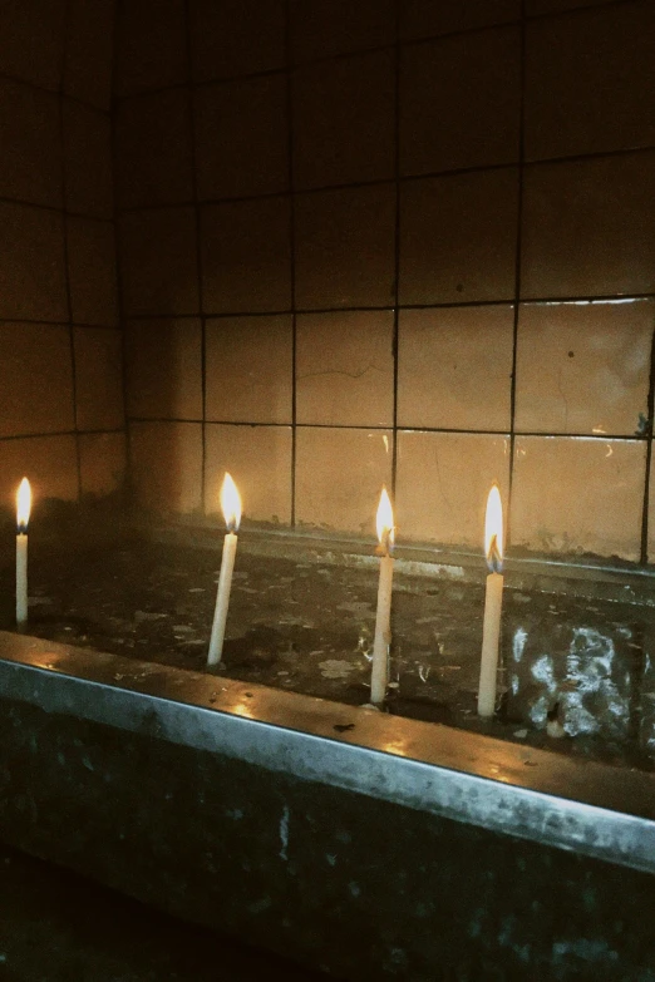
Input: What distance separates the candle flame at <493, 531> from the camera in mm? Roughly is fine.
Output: approximately 680 millimetres
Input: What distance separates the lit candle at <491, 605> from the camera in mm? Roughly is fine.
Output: approximately 666 millimetres
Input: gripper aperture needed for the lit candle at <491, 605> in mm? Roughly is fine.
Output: approximately 10 millimetres
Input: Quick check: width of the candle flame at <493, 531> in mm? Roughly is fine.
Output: approximately 12 millimetres
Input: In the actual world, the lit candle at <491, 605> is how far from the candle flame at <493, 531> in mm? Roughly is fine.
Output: approximately 53 millimetres
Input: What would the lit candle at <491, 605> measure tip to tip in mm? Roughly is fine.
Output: approximately 160 millimetres
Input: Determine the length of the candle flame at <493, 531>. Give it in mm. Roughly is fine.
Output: approximately 62 millimetres
